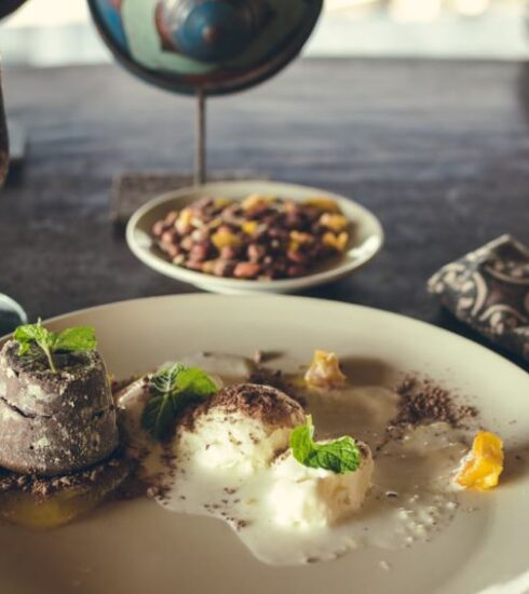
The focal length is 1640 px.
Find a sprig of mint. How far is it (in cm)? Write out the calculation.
Position in the image: (54, 340)
Endpoints: (14, 338), (96, 341)
Size in the image = √((96 - 14)² + (341 - 338)²) = 82 px
Real size ≈ 3.4 cm
Depth = focal length × real size / size in the image = 1640 × 3.4 / 82 = 68.0 cm
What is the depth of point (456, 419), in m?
0.733
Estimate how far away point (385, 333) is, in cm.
79.7
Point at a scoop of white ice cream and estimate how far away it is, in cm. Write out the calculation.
Position in the image: (239, 429)
Endpoints: (176, 448), (301, 408)
Size in the image = √((301 - 176)² + (448 - 408)²) = 131 px
Real size ≈ 5.6 cm
Depth = focal length × real size / size in the image = 1640 × 5.6 / 131 = 70.1 cm
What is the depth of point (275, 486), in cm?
67.5
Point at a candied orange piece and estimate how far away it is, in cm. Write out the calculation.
Position in the image: (483, 462)
Endpoints: (472, 487), (493, 433)
Size in the image = √((493 - 472)² + (487 - 433)²) = 58 px
Real size ≈ 2.4 cm
Depth = focal length × real size / size in the image = 1640 × 2.4 / 58 = 67.9 cm
